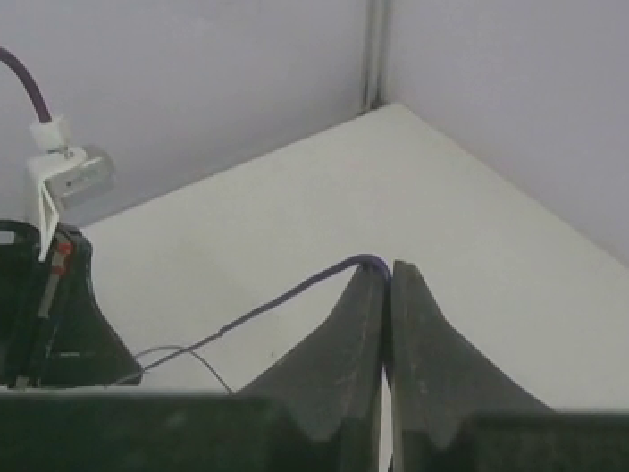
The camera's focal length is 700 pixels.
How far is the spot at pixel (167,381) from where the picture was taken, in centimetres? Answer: 73.8
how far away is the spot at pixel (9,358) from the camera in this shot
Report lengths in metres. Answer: 0.445
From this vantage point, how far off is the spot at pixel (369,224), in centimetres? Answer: 93.7
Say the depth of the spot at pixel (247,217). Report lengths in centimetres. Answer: 92.8
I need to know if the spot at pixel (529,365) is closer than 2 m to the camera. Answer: yes
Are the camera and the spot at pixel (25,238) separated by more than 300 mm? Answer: yes
